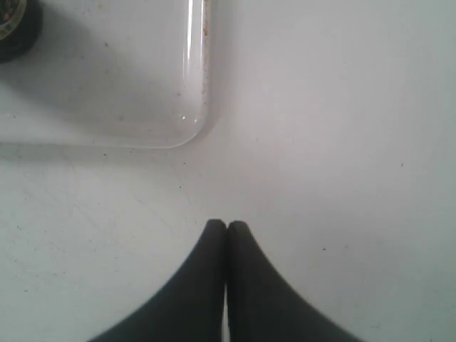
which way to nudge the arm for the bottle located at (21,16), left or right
left
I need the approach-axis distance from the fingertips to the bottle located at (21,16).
around 12.5 centimeters
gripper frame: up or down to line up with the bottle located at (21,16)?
up
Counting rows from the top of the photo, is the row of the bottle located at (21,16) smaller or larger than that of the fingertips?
smaller
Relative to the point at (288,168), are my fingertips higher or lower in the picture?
lower
